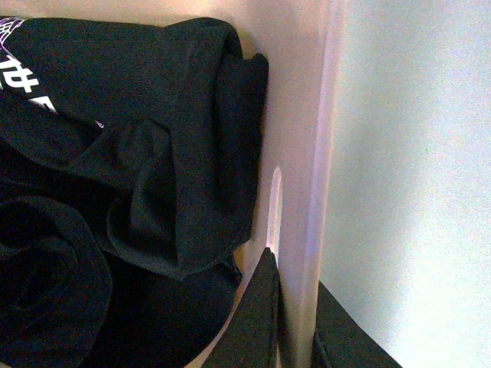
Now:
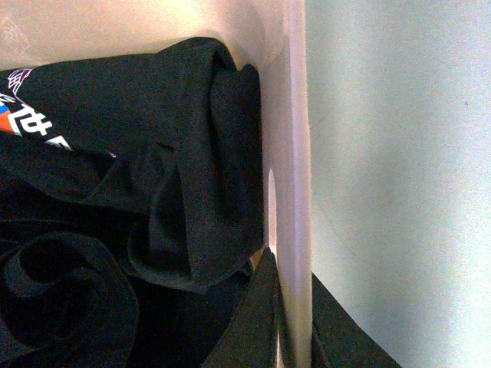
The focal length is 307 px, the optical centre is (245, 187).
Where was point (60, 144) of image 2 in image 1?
[44, 105]
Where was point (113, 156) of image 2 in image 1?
[101, 126]
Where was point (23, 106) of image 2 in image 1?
[8, 58]
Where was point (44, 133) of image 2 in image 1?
[29, 90]
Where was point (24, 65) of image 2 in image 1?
[16, 14]
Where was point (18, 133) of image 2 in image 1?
[1, 86]
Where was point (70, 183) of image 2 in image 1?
[51, 148]
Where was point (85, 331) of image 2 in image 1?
[48, 303]
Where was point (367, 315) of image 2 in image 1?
hidden
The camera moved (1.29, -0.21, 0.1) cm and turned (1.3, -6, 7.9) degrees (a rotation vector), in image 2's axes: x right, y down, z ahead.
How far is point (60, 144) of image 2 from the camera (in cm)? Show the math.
Same point in image 1: (44, 105)
Lens distortion: small
With the camera's turn undone = (44, 105) rotated by (-1.3, 6, -7.9) degrees = (80, 141)
Parallax in x = 80 − 60 = 20 px
Pixels from centre = 80 − 245 = -165 px
Depth = (focal length × move right − pixels from centre × move ahead) ÷ parallax = (307 × 1.29 − (-165) × 0.1) ÷ 20 = (396.03 − (-16.5)) ÷ 20 = 412.53 ÷ 20 = 20.6 cm
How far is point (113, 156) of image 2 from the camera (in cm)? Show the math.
Same point in image 1: (101, 126)
Lens distortion: small
With the camera's turn undone = (101, 126) rotated by (-1.3, 6, -7.9) degrees = (133, 153)
Parallax in x = 133 − 113 = 20 px
Pixels from centre = 133 − 245 = -112 px
Depth = (focal length × move right − pixels from centre × move ahead) ÷ parallax = (307 × 1.29 − (-112) × 0.1) ÷ 20 = (396.03 − (-11.2)) ÷ 20 = 407.23 ÷ 20 = 20.4 cm
